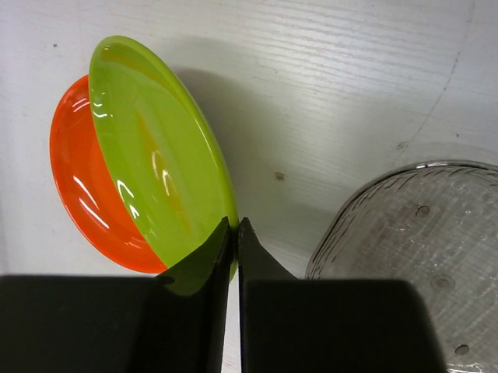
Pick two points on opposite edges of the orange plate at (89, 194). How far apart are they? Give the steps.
Actual size ≈ 13.7 cm
Edge pixels: (59, 102), (127, 267)
Size in pixels = √((127 − 59)² + (267 − 102)²) = 178 px
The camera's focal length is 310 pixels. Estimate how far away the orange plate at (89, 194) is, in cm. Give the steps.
Depth = focal length × actual size ÷ size in pixels = 310 × 13.7 ÷ 178 = 23.9 cm
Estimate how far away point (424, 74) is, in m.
0.153
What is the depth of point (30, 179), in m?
0.299
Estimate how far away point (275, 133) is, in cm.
19.2
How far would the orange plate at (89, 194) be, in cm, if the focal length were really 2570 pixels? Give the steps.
Depth = focal length × actual size ÷ size in pixels = 2570 × 13.7 ÷ 178 = 197.8 cm
